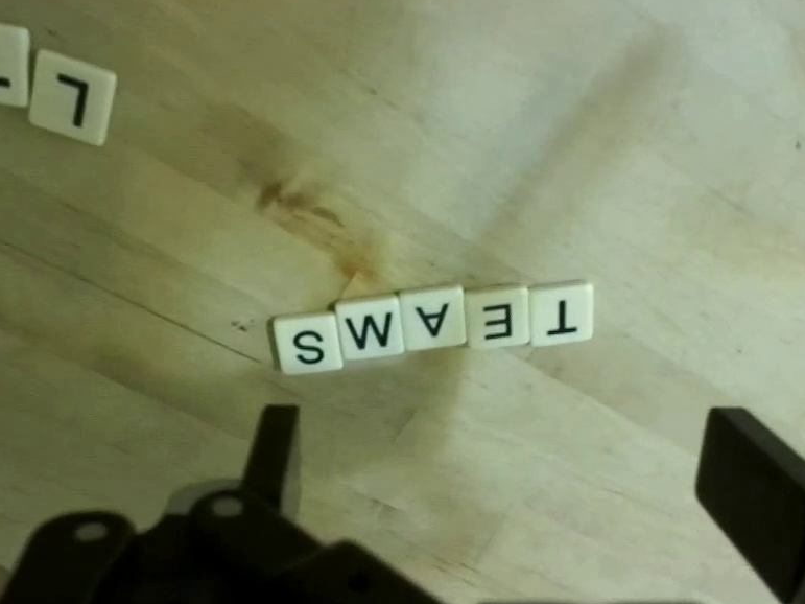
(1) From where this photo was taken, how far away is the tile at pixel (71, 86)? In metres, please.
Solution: 0.189m or so.
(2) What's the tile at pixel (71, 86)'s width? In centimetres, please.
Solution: Around 1.9cm across.
